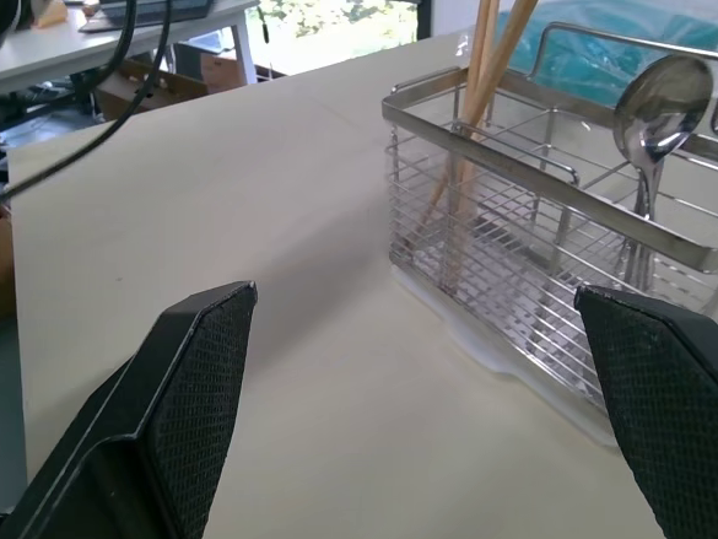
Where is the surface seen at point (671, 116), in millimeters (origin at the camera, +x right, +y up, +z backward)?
(145, 71, -227)

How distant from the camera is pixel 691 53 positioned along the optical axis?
0.23 meters

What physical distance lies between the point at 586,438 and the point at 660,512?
0.703 feet

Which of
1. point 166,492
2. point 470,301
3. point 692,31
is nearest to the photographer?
point 166,492

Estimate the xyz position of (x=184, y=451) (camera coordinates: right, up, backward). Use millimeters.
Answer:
(-24, -25, -65)

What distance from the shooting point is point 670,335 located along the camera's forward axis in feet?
0.24

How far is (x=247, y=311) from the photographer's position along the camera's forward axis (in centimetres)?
9.8

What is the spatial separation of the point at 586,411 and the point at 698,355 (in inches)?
9.22

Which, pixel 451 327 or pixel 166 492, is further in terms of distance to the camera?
pixel 451 327

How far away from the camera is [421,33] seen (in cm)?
116.8

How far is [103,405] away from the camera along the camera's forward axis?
6.0 centimetres

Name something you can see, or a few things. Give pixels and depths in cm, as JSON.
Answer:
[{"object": "metal spoon", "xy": [660, 98], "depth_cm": 22.4}]

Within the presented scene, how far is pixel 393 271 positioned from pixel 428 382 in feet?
0.34

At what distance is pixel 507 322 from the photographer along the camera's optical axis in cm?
30.6

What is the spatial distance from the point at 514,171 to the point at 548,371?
12.7 cm

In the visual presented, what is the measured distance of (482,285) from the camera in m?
0.31

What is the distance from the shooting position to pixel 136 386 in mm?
62

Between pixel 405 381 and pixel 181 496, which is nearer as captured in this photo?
pixel 181 496
